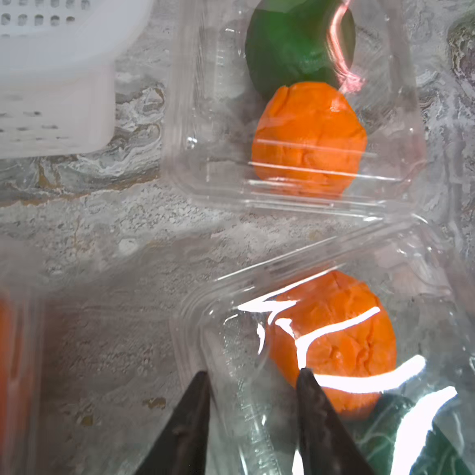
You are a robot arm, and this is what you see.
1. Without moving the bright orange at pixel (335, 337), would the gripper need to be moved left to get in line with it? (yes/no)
no
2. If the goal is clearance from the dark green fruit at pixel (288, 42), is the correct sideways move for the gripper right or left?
left
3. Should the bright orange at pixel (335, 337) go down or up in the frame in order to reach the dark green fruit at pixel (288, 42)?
up
